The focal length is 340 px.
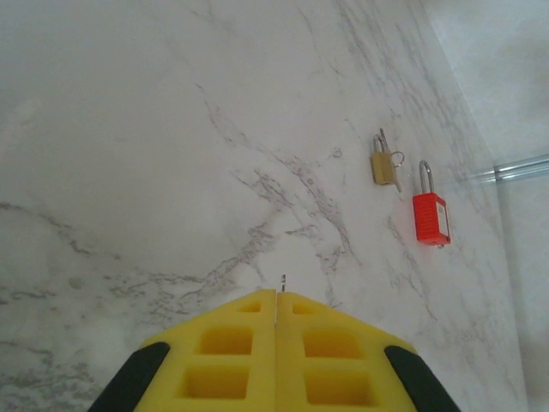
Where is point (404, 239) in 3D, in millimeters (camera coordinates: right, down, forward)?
(117, 31, 298)

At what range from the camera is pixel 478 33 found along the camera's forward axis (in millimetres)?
563

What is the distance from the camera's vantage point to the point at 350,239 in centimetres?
22.6

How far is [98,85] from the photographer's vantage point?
0.382 feet

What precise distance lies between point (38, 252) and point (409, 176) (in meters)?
0.322

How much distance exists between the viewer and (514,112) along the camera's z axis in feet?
2.251

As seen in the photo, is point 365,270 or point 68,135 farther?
point 365,270

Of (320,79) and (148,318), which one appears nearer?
(148,318)

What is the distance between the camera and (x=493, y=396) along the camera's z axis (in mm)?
421

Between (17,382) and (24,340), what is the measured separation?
0.010 m

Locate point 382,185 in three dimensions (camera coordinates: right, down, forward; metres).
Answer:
(0.092, -0.016, 0.282)

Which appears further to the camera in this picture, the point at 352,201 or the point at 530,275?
the point at 530,275

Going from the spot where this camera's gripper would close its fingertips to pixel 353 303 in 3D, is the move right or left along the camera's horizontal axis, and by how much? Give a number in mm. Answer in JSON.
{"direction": "right", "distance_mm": 51}

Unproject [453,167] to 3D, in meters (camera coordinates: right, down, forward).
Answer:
(0.265, -0.054, 0.492)

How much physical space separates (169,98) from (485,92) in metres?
0.721

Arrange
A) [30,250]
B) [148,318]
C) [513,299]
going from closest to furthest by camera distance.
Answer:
[30,250], [148,318], [513,299]

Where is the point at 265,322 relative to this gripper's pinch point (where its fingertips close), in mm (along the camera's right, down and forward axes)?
(-3, -4, -21)

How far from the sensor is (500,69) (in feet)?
2.006

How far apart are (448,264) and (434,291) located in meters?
0.065

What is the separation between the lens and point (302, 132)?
0.681 feet

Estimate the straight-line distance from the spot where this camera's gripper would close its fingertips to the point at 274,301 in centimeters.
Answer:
1.3

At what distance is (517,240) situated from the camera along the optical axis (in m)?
0.750

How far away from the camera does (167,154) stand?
13.2cm

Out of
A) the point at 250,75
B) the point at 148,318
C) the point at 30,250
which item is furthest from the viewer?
the point at 250,75

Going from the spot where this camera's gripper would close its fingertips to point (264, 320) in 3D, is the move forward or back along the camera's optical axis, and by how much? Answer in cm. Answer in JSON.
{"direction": "back", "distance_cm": 2.0}

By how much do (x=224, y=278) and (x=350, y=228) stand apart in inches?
4.53

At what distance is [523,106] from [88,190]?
0.819m
